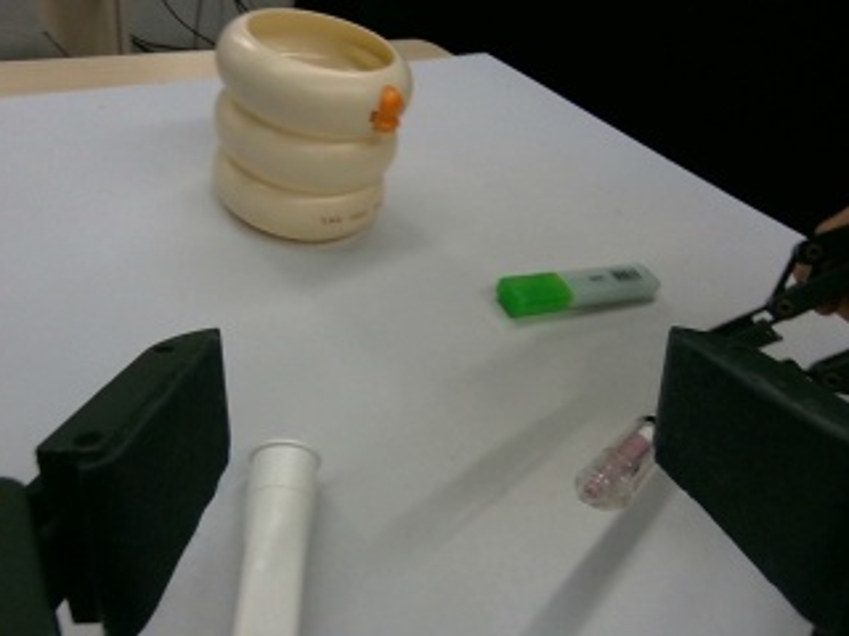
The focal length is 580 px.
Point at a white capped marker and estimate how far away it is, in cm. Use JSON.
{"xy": [274, 544], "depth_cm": 18.2}
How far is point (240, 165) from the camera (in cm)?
31.0
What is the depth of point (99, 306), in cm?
26.2
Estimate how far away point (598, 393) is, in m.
0.302
